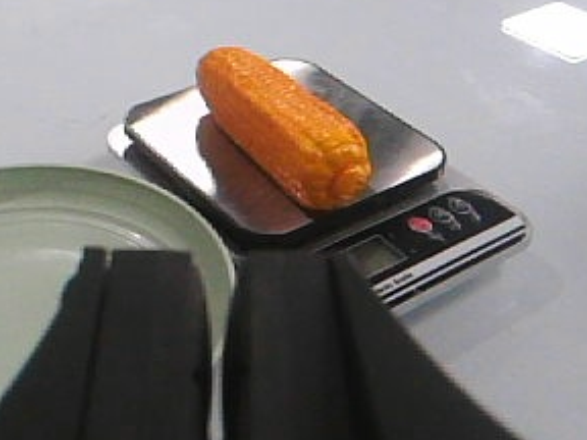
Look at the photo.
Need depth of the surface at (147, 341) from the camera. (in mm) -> 95 mm
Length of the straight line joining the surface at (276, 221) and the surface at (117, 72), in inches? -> 9.4 in
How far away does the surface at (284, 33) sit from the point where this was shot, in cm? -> 73.4 cm
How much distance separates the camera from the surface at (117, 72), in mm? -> 672 mm
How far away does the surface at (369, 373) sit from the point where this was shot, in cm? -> 8.7 cm
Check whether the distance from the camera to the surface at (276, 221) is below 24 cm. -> Nope
